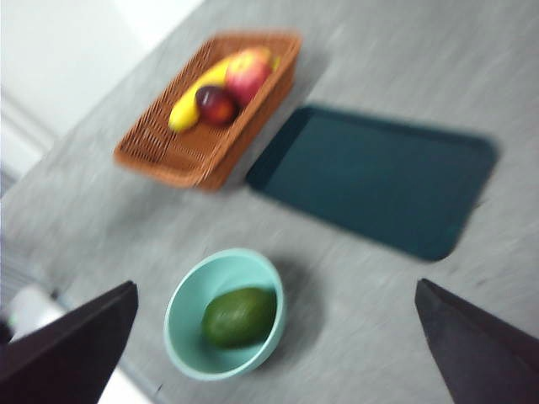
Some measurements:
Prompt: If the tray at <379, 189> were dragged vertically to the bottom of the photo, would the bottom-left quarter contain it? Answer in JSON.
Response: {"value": "no"}

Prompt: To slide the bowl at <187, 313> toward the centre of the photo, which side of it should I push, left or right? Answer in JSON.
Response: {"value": "left"}

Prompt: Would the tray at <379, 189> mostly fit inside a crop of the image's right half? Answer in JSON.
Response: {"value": "yes"}

